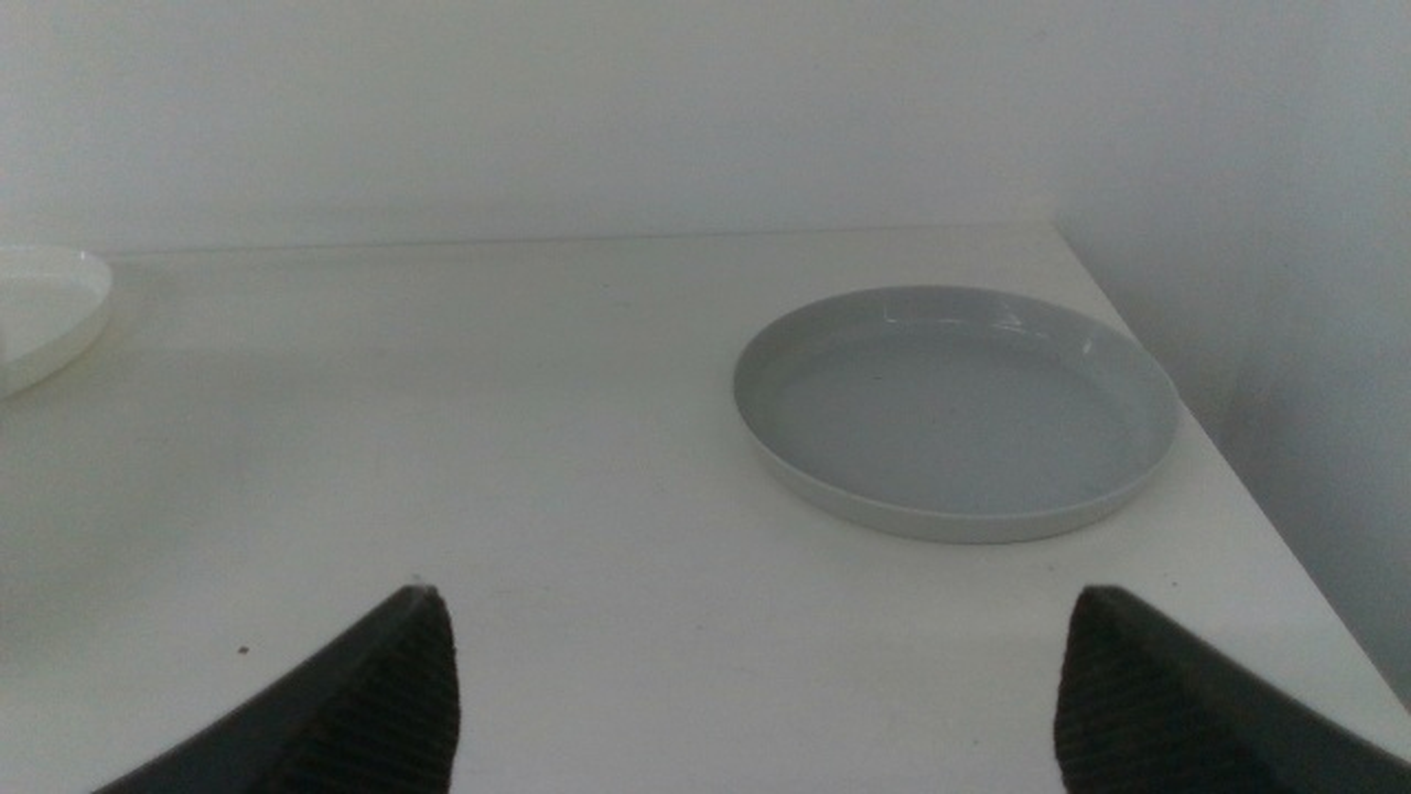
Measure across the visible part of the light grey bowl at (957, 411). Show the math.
Actual size ≈ 17.8 cm
Edge pixels: (741, 414), (1178, 414)
Size in pixels = 1178 − 741 = 437 px
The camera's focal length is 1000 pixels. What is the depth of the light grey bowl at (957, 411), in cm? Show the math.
Depth = focal length × actual size ÷ size in pixels = 1000 × 17.8 ÷ 437 = 40.7 cm
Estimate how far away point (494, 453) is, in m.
0.428
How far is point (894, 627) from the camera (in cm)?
33.6
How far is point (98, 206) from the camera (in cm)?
62.4
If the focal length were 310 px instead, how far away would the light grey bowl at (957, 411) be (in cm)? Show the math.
Depth = focal length × actual size ÷ size in pixels = 310 × 17.8 ÷ 437 = 12.6 cm
